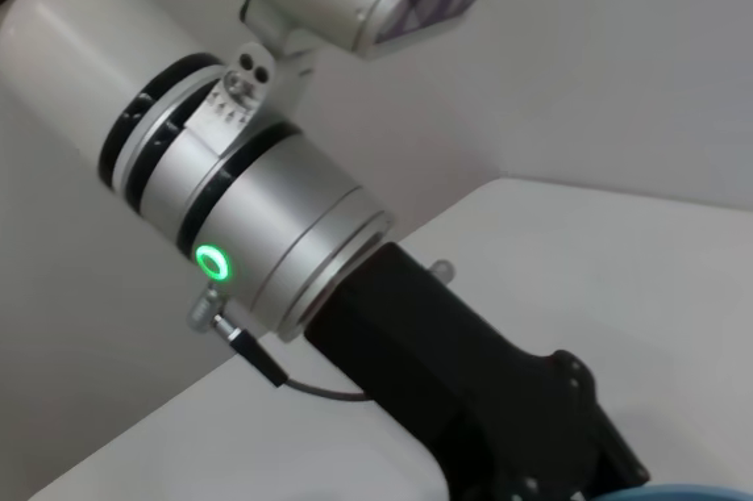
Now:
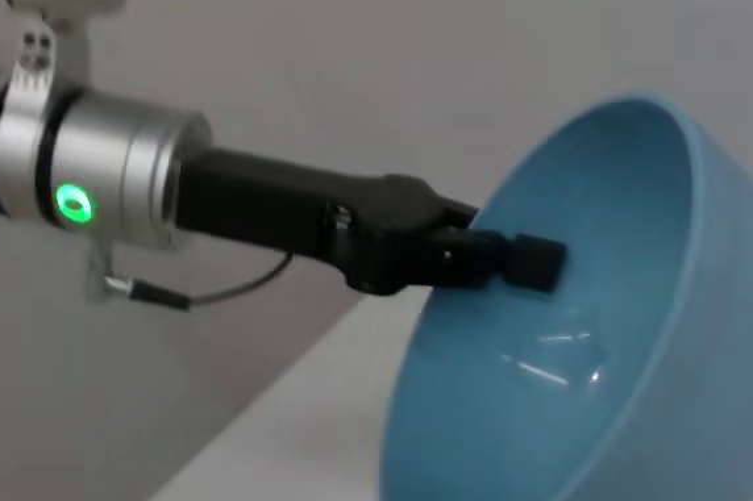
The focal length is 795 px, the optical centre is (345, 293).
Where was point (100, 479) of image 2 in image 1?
[185, 323]
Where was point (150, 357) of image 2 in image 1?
hidden
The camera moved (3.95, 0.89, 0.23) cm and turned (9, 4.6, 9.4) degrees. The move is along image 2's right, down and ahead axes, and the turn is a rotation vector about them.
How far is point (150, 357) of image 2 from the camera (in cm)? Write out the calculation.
In image 1: hidden, so can't triangulate
Estimated depth ≈ 100.1 cm
